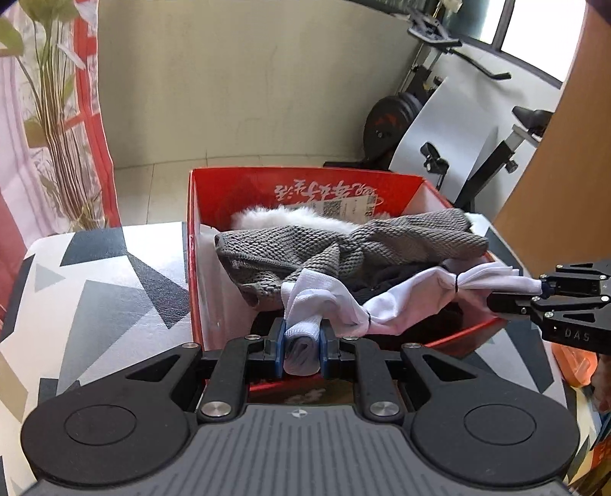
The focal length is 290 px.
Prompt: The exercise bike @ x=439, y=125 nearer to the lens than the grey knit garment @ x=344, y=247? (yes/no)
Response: No.

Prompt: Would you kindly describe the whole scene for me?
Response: An open red box holding several pieces of fabric sits on a surface with a geometric pattern. A black gripper in the foreground is holding part of a pale cloth, and another black gripper reaches in from the right. Behind them are a floral curtain on the left, a plain wall and an exercise bike.

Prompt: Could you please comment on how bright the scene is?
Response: The scene is well lit, with bright light at the window in the upper right.

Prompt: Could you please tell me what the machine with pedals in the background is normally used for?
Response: Indoor cycling exercise

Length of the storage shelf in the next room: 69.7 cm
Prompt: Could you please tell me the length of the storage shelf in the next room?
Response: 69.7 cm

